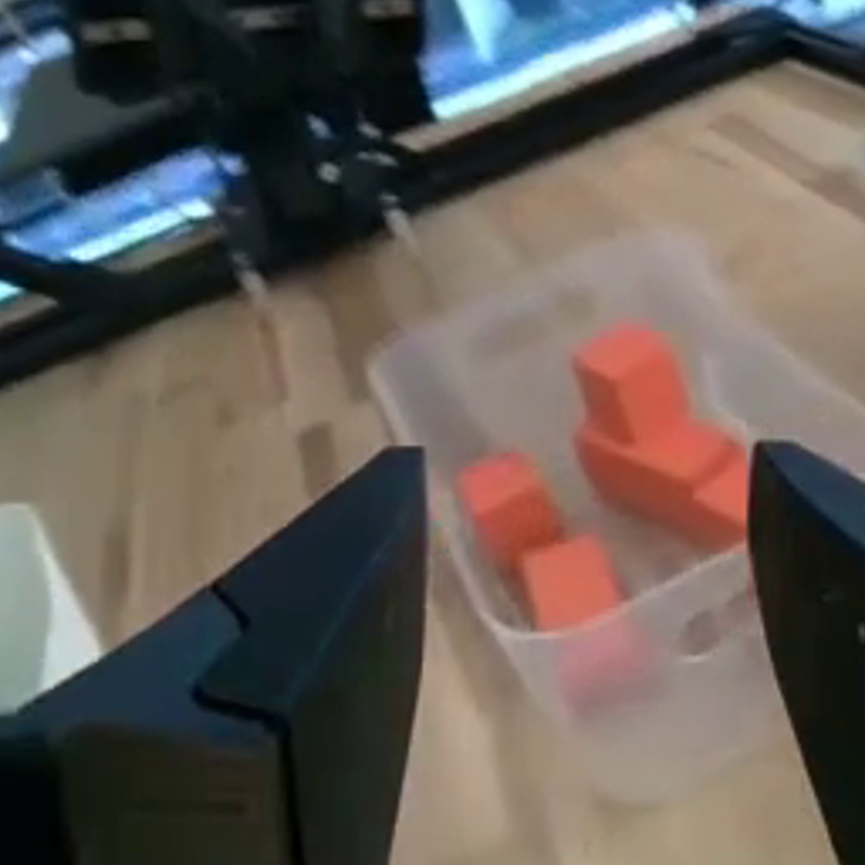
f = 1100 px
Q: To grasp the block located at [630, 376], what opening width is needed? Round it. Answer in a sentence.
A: Edge to edge, the block located at [630, 376] spans 4cm.
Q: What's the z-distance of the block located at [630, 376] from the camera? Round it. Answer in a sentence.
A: The block located at [630, 376] appears at a camera distance of 39cm.
